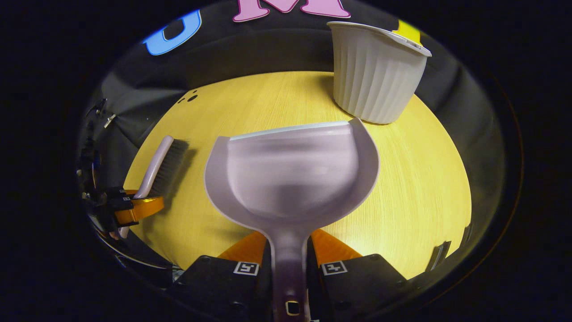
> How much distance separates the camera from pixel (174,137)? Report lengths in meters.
approximately 0.251 metres
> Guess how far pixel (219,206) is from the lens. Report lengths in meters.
approximately 0.125 metres
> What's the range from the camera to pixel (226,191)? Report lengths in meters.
approximately 0.157 metres
